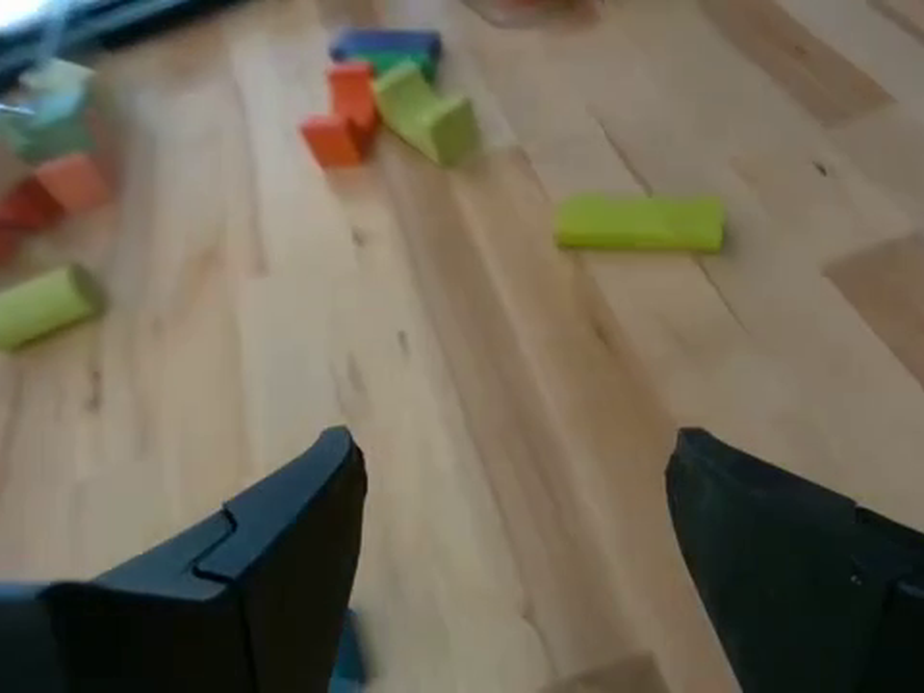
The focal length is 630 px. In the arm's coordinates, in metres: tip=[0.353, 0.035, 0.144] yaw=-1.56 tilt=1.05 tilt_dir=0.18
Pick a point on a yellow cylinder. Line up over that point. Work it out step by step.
Yellow cylinder: pixel (54, 299)
Where the gripper would land: (602, 643)
Error right in the picture ≈ -0.260 m
Error up in the picture ≈ 0.178 m
Picture right, in the arm's axes = (cos(yaw), sin(yaw)) = (cos(-1.56), sin(-1.56)) = (0.011, -1.000)
Picture up, in the arm's axes = (-sin(yaw), cos(yaw)) = (1.000, 0.011)
Move = error right · picture right + error up · picture up = -0.260 · (0.011, -1.000) + 0.178 · (1.000, 0.011) = (0.175, 0.262) m
New position = tip + move = (0.353, 0.035) + (0.175, 0.262) = (0.528, 0.297) m
Distance to move = √(0.175² + 0.262²) = 0.315 m
Lined up to begin with (within 0.02 m)? 0.315 ≥ 0.02, so no
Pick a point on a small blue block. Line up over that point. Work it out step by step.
Small blue block: pixel (359, 39)
Where the gripper would land: (602, 643)
Error right in the picture ≈ -0.100 m
Error up in the picture ≈ 0.366 m
Picture right, in the arm's axes = (cos(yaw), sin(yaw)) = (cos(-1.56), sin(-1.56)) = (0.011, -1.000)
Picture up, in the arm's axes = (-sin(yaw), cos(yaw)) = (1.000, 0.011)
Move = error right · picture right + error up · picture up = -0.100 · (0.011, -1.000) + 0.366 · (1.000, 0.011) = (0.365, 0.104) m
New position = tip + move = (0.353, 0.035) + (0.365, 0.104) = (0.718, 0.139) m
Distance to move = √(0.365² + 0.104²) = 0.380 m
Lined up to begin with (within 0.02 m)? 0.380 ≥ 0.02, so no
